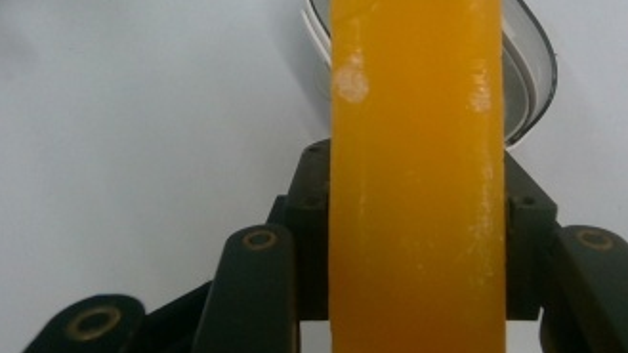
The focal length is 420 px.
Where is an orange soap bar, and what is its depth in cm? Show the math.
Position in the image: (418, 134)
Opposite edges: (333, 148), (502, 148)
Span in the image = 502 - 333 = 169 px
Physical span ≈ 3.0 cm
Distance from the camera = focal length × physical span / span in the image = 420 × 3.0 / 169 = 7.5 cm
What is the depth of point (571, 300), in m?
0.06
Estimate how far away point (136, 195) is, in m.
0.22
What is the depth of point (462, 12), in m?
0.07
